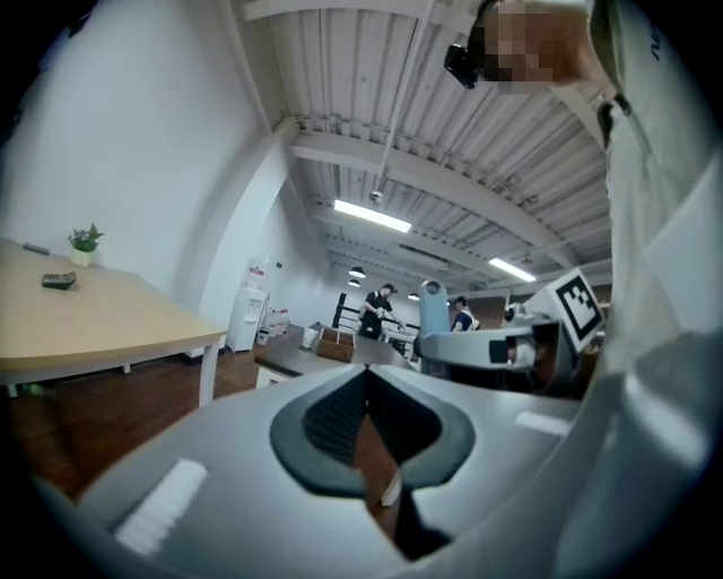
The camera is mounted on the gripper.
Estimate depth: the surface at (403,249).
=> 3.98 metres.
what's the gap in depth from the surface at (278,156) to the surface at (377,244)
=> 3.05 metres.
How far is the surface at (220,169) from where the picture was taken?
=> 1.10 metres.
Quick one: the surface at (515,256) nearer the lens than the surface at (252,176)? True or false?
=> False.
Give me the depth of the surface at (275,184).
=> 1.71 metres.
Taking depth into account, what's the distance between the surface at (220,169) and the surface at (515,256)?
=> 4.97 metres.
